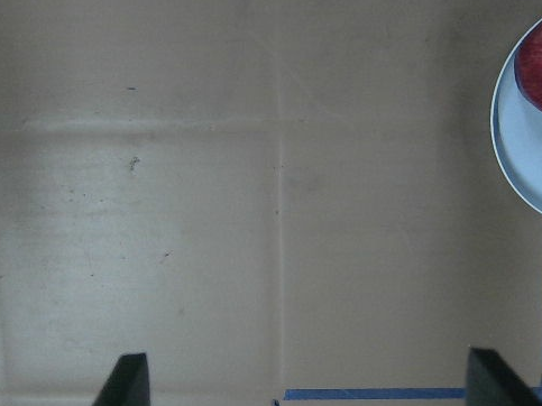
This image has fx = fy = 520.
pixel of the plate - (517, 154)
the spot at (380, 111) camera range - 42.2 cm
